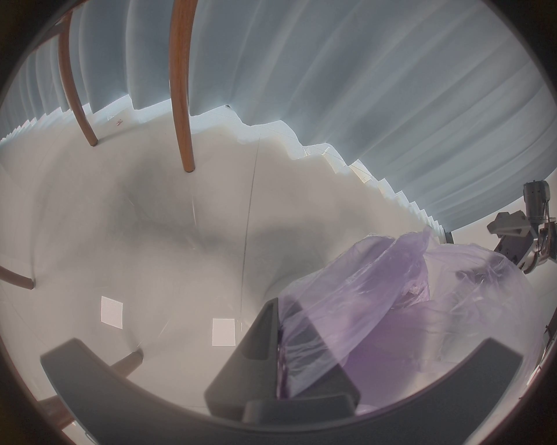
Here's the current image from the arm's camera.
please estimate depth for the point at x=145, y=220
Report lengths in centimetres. 26cm
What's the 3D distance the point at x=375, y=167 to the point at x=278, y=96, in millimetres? 535mm
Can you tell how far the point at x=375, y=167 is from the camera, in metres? 0.61m
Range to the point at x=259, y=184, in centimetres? 40cm
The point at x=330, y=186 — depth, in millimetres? 525mm
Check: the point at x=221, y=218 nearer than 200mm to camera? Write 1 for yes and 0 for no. 0
